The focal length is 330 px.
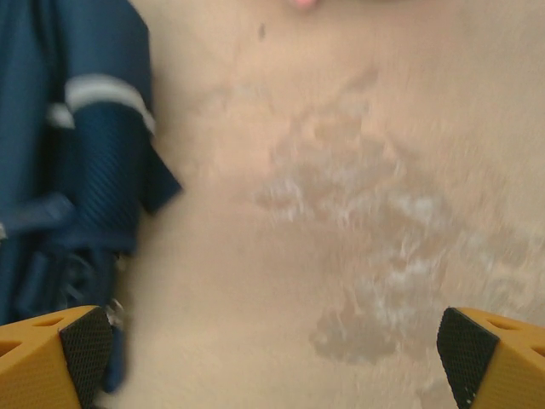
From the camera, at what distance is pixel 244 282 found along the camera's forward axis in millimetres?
176

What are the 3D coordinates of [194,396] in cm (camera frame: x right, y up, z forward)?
(-3.8, -9.3, 15.9)

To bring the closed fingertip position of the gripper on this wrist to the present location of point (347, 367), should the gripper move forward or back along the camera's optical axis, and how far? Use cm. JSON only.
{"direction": "forward", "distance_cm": 5.9}

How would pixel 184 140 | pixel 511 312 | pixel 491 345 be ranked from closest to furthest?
pixel 491 345 < pixel 511 312 < pixel 184 140

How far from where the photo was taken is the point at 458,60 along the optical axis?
20.1 centimetres

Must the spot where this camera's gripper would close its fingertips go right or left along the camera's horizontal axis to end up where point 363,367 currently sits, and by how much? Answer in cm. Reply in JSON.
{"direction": "right", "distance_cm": 4.0}

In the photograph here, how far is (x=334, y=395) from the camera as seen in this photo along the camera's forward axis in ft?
0.49

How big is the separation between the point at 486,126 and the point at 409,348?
12.7 centimetres

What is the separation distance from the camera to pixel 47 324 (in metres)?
0.08

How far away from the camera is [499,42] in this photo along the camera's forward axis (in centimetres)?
20.1

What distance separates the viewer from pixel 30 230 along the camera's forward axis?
146mm

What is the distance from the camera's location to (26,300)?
14.0 cm

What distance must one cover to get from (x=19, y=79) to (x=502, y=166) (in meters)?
0.25

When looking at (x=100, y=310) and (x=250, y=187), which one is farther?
(x=250, y=187)

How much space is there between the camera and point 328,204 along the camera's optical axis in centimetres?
18.3

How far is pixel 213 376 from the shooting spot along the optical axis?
16.1cm

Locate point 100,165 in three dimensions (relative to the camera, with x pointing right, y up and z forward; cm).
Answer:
(-8.2, 1.8, 15.6)

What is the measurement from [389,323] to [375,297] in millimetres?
13

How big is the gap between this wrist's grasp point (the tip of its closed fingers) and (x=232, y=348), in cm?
8.2

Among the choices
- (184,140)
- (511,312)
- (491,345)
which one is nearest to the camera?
(491,345)

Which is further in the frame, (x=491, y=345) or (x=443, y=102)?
(x=443, y=102)

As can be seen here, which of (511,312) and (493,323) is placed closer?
(493,323)

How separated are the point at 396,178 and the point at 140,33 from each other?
0.16 metres

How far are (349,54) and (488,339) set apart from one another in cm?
19.2

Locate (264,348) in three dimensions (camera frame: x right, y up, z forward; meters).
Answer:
(-0.005, -0.071, 0.162)

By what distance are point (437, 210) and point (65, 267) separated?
183 mm

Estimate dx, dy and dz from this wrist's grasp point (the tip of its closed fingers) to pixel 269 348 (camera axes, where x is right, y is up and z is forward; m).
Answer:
(-0.003, -0.035, 0.068)
